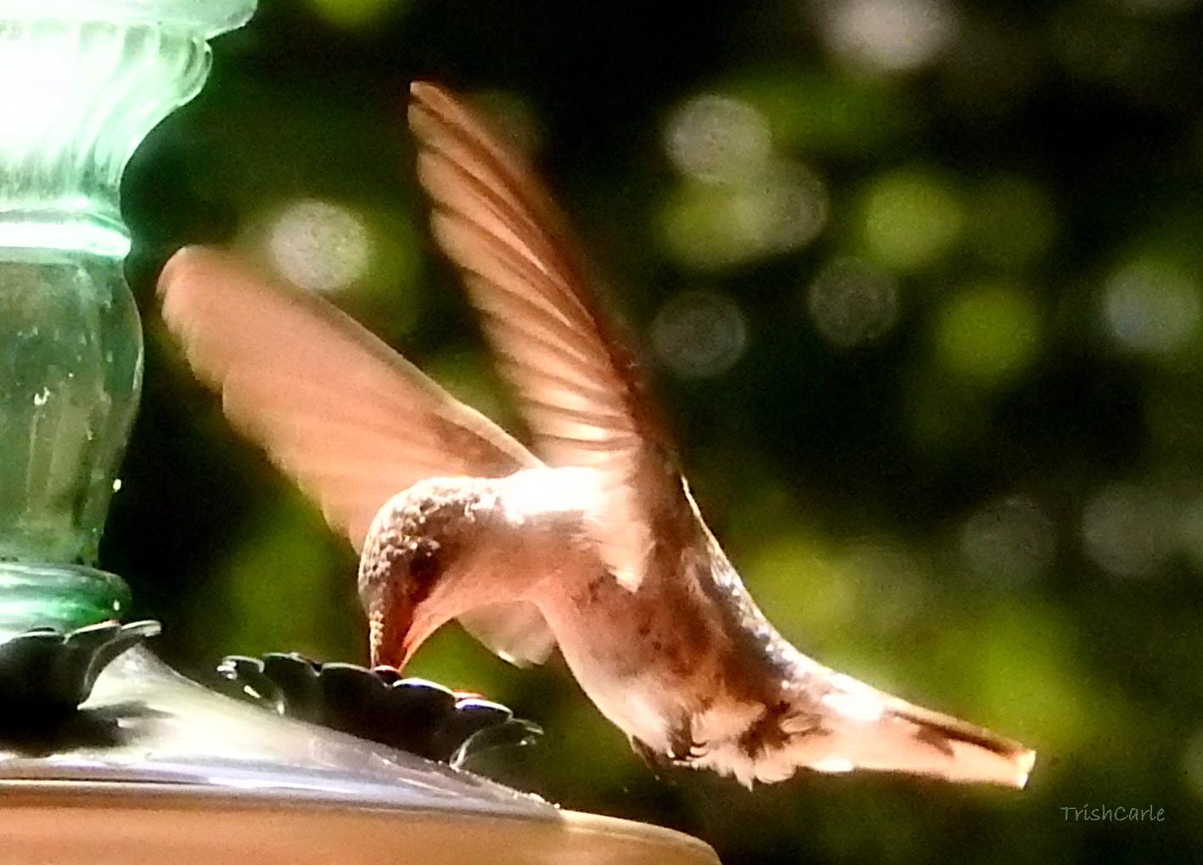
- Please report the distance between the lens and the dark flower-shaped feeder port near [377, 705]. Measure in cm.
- Depth: 32.0 cm.
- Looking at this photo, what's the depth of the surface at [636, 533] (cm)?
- Its depth is about 46.9 cm.
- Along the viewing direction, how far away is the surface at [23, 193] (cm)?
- Estimated at 34.0 cm.
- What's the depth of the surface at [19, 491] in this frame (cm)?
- The surface at [19, 491] sits about 33.8 cm away.
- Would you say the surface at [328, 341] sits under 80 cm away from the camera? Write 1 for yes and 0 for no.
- 1
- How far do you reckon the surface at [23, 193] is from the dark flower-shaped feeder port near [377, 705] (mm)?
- The distance is about 71 mm.
